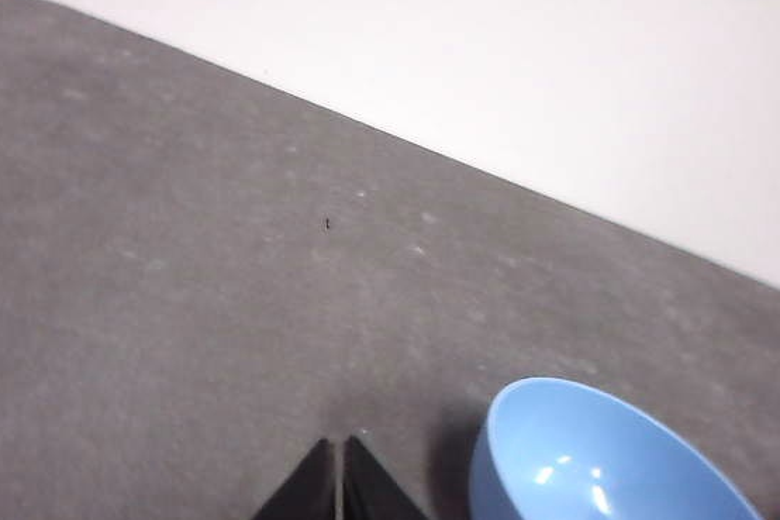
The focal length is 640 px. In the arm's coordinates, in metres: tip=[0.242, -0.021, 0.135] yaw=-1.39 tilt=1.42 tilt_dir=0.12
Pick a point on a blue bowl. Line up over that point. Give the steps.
Blue bowl: at (620, 513)
Spot straight below the gripper: below the image
Gap right in the image ≈ 0.182 m
Gap up in the image ≈ 0.125 m
Image right, in the arm's axes = (cos(yaw), sin(yaw)) = (cos(-1.39), sin(-1.39)) = (0.180, -0.984)
Image up, in the arm's axes = (-sin(yaw), cos(yaw)) = (0.984, 0.180)
Move = gap right × image right + gap up × image up = 0.182 × (0.180, -0.984) + 0.125 × (0.984, 0.180) = (0.156, -0.157) m
Target = tip + move = (0.242, -0.021) + (0.156, -0.157) = (0.398, -0.178) m
Distance to move = √(0.156² + (-0.157)²) = 0.221 m
Lined up already (within 0.02 m)? 0.221 ≥ 0.02, so no
